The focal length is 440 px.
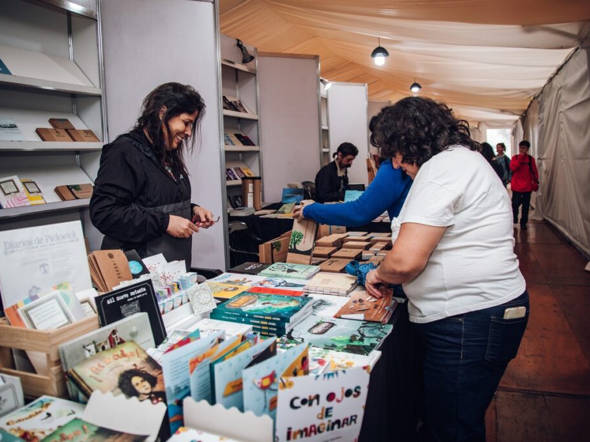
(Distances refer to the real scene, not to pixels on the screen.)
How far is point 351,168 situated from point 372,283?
632cm

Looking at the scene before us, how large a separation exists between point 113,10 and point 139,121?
1.58 m

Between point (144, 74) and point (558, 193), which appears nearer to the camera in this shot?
point (144, 74)

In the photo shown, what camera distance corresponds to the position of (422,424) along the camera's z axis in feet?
7.16

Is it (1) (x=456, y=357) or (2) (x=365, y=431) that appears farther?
(1) (x=456, y=357)

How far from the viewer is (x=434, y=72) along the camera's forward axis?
7.77m

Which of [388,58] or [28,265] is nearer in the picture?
[28,265]

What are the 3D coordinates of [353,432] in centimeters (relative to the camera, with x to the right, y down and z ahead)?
(13, 46, 94)

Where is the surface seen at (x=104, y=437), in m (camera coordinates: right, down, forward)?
(-0.38, 0.44, 0.90)

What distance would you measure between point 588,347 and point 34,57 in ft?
14.3

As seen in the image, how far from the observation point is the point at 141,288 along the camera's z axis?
4.25 ft

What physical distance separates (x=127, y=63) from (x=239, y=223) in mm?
1670

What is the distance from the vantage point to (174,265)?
170cm

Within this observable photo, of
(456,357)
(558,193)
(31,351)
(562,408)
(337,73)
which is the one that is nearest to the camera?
(31,351)

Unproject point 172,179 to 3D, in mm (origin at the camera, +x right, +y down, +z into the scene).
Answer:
(-591, -201, 2143)

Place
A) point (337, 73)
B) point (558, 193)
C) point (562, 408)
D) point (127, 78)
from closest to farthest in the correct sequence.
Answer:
point (562, 408)
point (127, 78)
point (558, 193)
point (337, 73)

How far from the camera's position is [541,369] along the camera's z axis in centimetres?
291

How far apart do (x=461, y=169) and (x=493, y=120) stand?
19.1 metres

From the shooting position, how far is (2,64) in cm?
265

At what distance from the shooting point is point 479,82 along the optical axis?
7932 mm

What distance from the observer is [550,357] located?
10.1 ft

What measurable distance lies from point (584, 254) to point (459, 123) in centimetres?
541

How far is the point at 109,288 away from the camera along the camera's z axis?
1.46m
